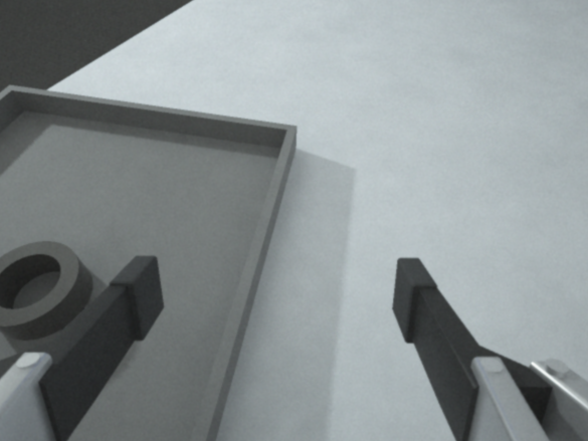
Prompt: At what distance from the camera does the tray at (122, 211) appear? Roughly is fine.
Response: About 24 cm

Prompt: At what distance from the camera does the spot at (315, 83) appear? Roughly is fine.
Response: About 35 cm

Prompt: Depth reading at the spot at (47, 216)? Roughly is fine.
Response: About 24 cm

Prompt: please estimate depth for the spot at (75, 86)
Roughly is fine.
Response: About 34 cm

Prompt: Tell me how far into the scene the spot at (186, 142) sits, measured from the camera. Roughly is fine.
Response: About 29 cm

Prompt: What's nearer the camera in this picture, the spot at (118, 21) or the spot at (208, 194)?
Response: The spot at (208, 194)

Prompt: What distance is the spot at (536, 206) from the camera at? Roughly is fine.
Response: About 26 cm

